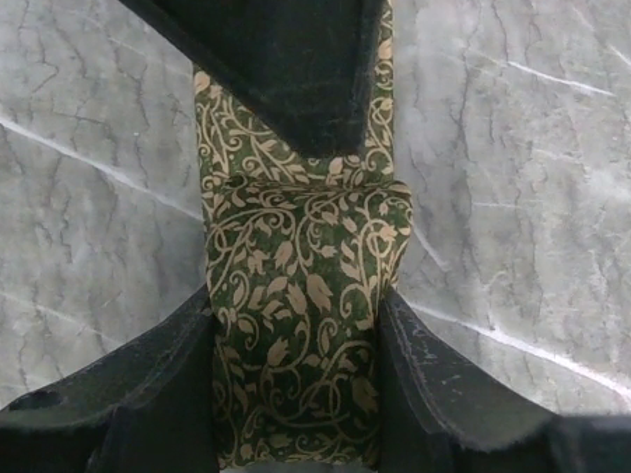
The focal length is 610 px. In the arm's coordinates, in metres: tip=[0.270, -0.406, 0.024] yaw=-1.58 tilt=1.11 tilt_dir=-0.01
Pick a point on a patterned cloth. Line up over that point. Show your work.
Patterned cloth: pixel (305, 216)
Going straight down, the gripper lands at: (306, 294)
Offset right in the picture ≈ 0.001 m
Offset up in the picture ≈ 0.013 m
Picture right, in the arm's axes = (cos(yaw), sin(yaw)) = (cos(-1.58), sin(-1.58)) = (-0.009, -1.000)
Picture up, in the arm's axes = (-sin(yaw), cos(yaw)) = (1.000, -0.009)
Move = offset right · picture right + offset up · picture up = 0.001 · (-0.009, -1.000) + 0.013 · (1.000, -0.009) = (0.013, -0.001) m
New position = tip + move = (0.270, -0.406) + (0.013, -0.001) = (0.283, -0.407) m
Distance to move = √(0.013² + (-0.001)²) = 0.013 m
Lined up before the move (within 0.02 m)? 0.013 < 0.02, so yes
